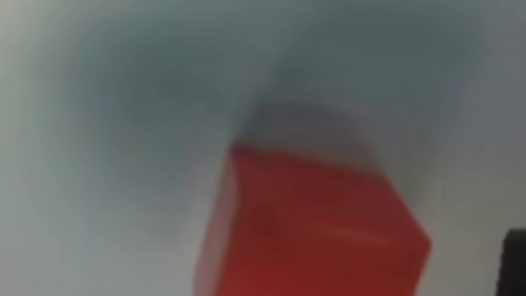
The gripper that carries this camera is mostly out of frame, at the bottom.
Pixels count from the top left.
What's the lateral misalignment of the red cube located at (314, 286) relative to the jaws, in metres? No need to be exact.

right by 0.02 metres

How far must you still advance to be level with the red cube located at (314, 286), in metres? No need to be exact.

~0.03 metres

